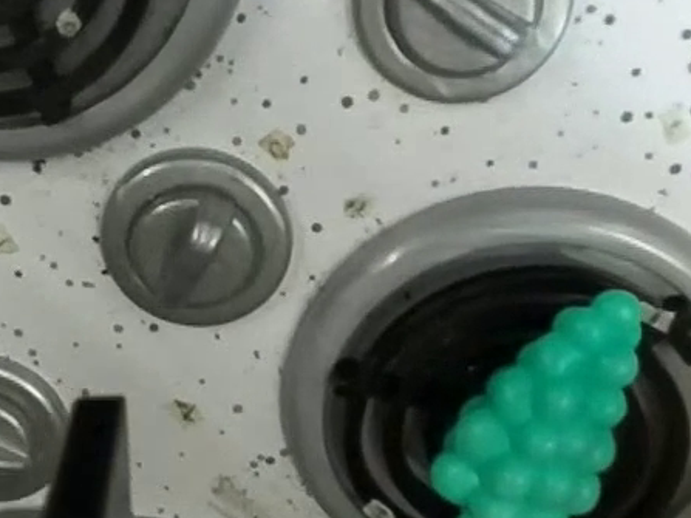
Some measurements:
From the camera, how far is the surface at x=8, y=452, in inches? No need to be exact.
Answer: 13 inches.
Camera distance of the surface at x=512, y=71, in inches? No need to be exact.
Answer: 12 inches.
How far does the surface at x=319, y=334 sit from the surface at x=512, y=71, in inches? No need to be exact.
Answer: 4 inches.
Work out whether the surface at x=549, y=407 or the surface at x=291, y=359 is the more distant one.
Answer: The surface at x=291, y=359.
